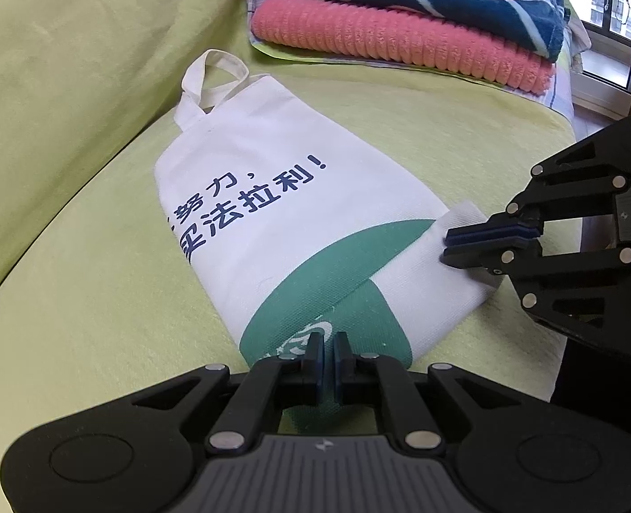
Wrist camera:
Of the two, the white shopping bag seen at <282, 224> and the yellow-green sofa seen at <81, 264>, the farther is the yellow-green sofa.
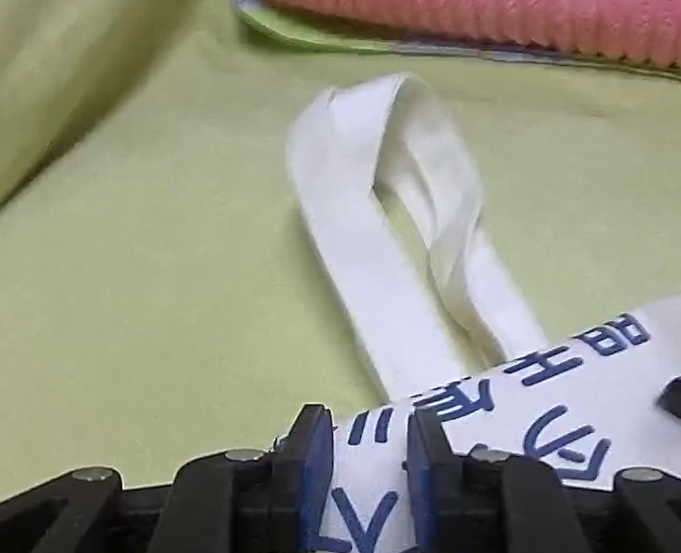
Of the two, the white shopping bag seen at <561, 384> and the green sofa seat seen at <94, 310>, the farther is the green sofa seat.
